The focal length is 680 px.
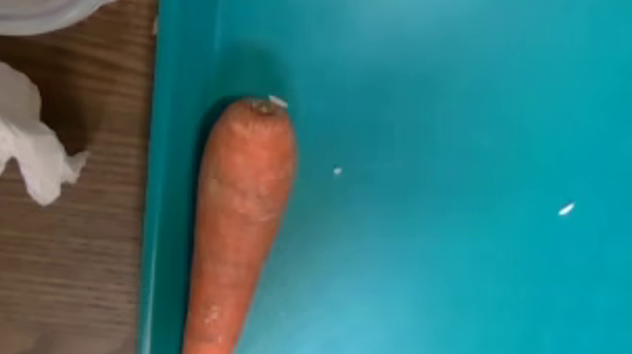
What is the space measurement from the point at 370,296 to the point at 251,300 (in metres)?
0.047

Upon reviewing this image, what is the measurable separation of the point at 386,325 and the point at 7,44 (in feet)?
0.542

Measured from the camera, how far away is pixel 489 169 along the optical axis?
9.55 inches

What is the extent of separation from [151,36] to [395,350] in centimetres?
14.8

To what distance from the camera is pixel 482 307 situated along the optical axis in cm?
26.2

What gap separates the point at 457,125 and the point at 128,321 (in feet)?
0.474

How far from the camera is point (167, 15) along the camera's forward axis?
21.1cm

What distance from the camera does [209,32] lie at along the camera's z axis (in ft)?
0.729

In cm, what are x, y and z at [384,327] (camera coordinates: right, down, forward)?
(2.7, 5.9, 26.2)

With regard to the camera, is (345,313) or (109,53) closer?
(109,53)

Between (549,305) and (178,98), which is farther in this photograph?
(549,305)

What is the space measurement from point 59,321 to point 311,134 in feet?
0.398

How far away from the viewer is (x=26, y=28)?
0.397ft

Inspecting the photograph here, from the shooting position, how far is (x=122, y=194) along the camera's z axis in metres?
0.244

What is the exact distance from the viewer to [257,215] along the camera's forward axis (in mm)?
217

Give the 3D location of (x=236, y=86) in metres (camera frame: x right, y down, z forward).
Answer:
(-0.026, -0.030, 0.229)

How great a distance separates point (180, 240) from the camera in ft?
0.783

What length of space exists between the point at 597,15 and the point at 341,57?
8.8 cm

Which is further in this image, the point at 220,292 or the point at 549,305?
the point at 549,305

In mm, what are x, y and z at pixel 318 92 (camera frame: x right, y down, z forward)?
(1, -28, 231)

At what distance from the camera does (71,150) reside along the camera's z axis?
9.37 inches
